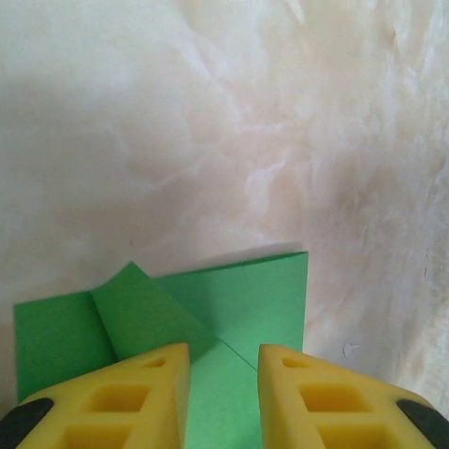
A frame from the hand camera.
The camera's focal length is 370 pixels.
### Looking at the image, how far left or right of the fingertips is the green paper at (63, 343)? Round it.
I'd say 3 centimetres to the left.

